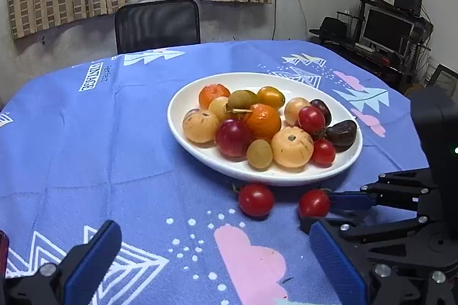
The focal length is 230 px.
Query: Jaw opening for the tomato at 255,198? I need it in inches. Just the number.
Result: 1.3
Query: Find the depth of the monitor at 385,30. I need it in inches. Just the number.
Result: 46.4
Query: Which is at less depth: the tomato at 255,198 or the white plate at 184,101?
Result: tomato
